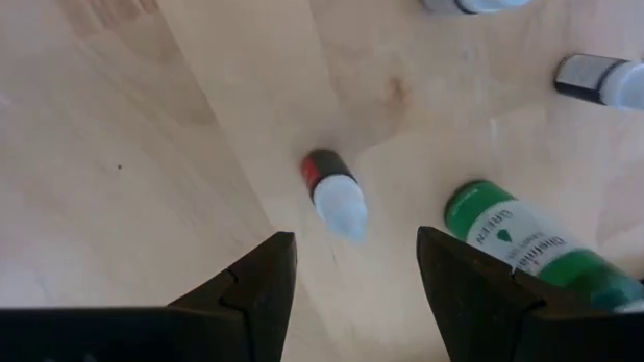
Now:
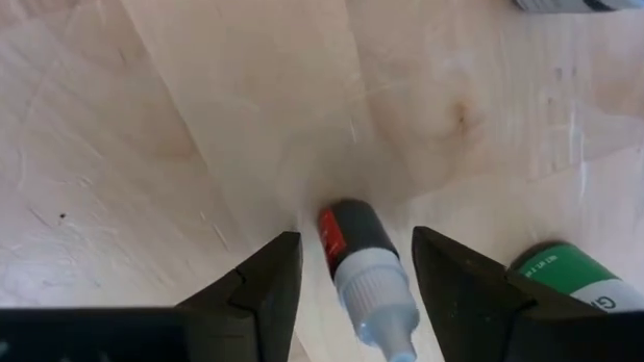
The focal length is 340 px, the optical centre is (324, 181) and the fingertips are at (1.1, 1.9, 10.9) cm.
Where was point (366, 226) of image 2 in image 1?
[335, 167]
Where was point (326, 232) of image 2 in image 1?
[307, 172]
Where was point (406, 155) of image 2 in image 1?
[361, 116]
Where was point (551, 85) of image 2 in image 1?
[460, 63]
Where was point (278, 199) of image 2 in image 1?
[272, 150]
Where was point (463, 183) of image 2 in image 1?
[405, 136]
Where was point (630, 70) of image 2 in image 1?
[513, 52]
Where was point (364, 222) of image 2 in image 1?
[334, 164]
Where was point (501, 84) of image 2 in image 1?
[424, 63]
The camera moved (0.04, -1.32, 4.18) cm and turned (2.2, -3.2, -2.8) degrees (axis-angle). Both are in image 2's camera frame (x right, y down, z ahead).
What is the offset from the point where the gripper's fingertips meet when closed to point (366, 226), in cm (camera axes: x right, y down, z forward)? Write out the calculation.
In image 1: (335, 167)
Lens distortion: small
Without the rotation = (335, 167) rotated by (-2.2, 3.2, 2.8) degrees = (354, 181)
Disparity in y = 181 - 226 = -45 px
Pixels from centre = 181 - 181 = 0 px
Depth = (focal length * move down - pixels from centre * move ahead) / disparity = (340 * (-1.32) - 0 * 4.18) / (-45) = (-448.8 - 0) / (-45) = -448.8 / (-45) = 10.0 cm
Right of the camera = (x - centre x) * depth / focal length = (366 - 324) * 10.0 / 340 = 1.2 cm
Down from the camera = (y - centre y) * depth / focal length = (226 - 181) * 10.0 / 340 = 1.3 cm
Offset = (right, down, depth) - fingertips = (1.2, 1.3, 10.0) - (1.1, 1.9, 10.9) = (0.1, -0.6, -0.9) cm
Between the fingers? yes
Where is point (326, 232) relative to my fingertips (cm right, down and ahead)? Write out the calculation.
In image 1: (307, 172)
Lens distortion: small
Without the rotation = (307, 172) rotated by (-2.2, 3.2, 2.8) degrees = (326, 185)
Disparity in y = 185 - 232 = -47 px
Pixels from centre = 185 - 181 = 4 px
Depth = (focal length * move down - pixels from centre * move ahead) / disparity = (340 * (-1.32) - 4 * 4.18) / (-47) = (-448.8 - 16.72) / (-47) = -465.52 / (-47) = 9.9 cm
Right of the camera = (x - centre x) * depth / focal length = (326 - 324) * 9.9 / 340 = 0.1 cm
Down from the camera = (y - centre y) * depth / focal length = (232 - 181) * 9.9 / 340 = 1.5 cm
Offset = (right, down, depth) - fingertips = (0.1, 1.5, 9.9) - (1.1, 1.9, 10.9) = (-1.0, -0.4, -1.0) cm
Between the fingers? yes
